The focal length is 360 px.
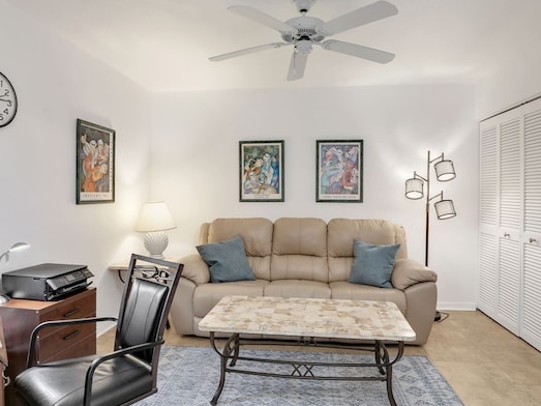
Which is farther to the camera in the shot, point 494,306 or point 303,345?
point 494,306

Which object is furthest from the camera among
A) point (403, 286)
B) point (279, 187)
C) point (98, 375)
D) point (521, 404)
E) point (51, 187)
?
point (279, 187)

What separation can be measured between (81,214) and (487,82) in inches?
168

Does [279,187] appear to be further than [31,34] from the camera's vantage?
Yes

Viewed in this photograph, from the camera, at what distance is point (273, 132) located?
4.35 metres

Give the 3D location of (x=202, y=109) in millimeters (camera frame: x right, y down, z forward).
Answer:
(-846, -1164, 4456)

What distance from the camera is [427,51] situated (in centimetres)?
316

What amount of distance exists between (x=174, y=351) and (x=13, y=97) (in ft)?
7.35

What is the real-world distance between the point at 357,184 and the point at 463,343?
1.90 metres

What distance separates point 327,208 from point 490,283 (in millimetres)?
1898

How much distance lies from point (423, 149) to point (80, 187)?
142 inches

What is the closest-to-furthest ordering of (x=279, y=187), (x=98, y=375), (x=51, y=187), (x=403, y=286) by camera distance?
(x=98, y=375)
(x=51, y=187)
(x=403, y=286)
(x=279, y=187)

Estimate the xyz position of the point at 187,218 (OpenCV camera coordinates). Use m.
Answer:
(-1.02, 0.18, 4.49)

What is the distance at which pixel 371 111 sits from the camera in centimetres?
423

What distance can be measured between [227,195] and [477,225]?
2.94 metres

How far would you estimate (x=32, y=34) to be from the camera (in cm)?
253

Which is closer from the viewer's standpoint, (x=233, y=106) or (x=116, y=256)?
(x=116, y=256)

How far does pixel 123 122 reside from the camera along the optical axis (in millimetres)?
3850

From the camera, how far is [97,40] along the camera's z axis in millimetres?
2935

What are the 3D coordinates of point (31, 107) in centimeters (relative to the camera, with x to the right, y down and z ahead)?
(-168, -67, 253)

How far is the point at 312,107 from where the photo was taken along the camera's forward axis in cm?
429

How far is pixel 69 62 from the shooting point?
9.61ft

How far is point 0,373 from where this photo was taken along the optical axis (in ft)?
4.65
